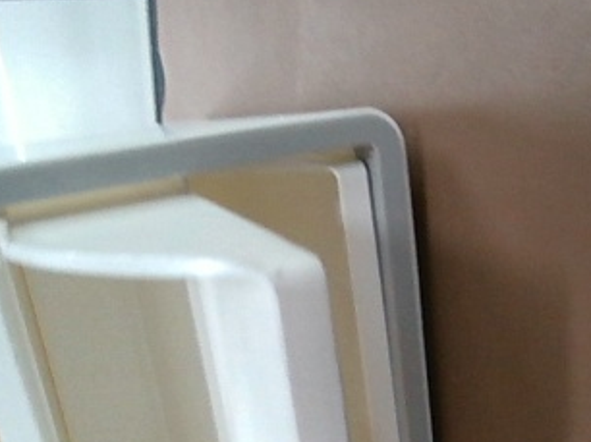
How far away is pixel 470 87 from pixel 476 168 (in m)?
0.027

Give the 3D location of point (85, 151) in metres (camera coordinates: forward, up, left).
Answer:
(0.248, 0.021, 0.064)

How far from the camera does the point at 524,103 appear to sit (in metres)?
0.224

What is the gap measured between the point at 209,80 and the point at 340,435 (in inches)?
17.39

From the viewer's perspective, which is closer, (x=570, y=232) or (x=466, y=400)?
(x=570, y=232)

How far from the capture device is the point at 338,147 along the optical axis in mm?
276

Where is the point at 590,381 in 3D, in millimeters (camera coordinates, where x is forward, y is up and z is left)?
(208, -47, -86)

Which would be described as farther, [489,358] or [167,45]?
[167,45]

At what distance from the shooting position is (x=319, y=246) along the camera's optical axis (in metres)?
0.302

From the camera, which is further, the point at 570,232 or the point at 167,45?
the point at 167,45

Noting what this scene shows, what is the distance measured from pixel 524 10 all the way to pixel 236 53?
299 millimetres

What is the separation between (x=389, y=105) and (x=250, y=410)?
0.460 ft

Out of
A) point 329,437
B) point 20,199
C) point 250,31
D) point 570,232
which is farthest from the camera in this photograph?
point 250,31

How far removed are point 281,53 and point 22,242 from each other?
0.225 metres

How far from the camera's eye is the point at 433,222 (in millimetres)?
286

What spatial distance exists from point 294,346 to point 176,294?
13.4 centimetres

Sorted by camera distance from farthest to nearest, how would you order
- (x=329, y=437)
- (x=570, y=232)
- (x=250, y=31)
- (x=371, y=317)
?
(x=250, y=31) → (x=371, y=317) → (x=570, y=232) → (x=329, y=437)

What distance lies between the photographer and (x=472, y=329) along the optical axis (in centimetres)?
26.9

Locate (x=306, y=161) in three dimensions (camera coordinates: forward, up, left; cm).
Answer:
(28.1, 2.1, -0.5)

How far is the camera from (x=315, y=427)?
15.8 centimetres

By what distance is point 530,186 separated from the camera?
225 millimetres

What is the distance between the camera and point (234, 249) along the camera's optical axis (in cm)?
16.5

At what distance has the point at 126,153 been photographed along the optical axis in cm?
25.0
